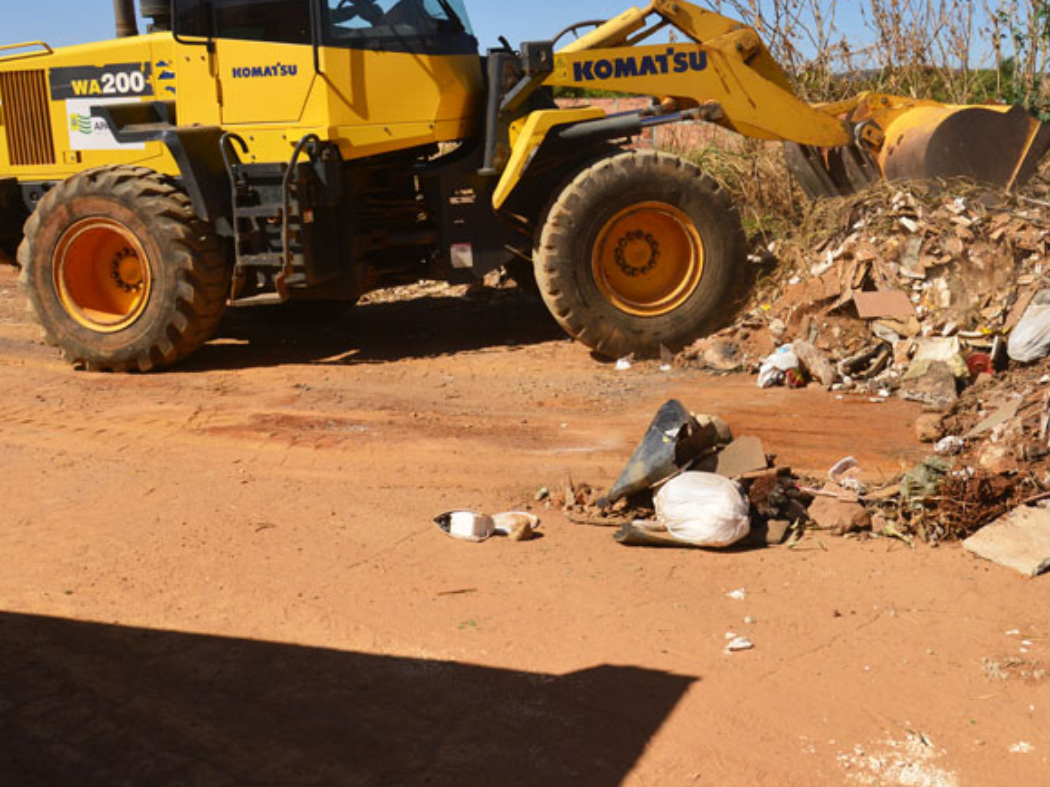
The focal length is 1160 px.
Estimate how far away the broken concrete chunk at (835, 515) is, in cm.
496.9
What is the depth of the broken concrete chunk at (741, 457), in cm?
535.2
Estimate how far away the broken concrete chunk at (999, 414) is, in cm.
570.3
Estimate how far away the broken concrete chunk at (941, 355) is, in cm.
688.7
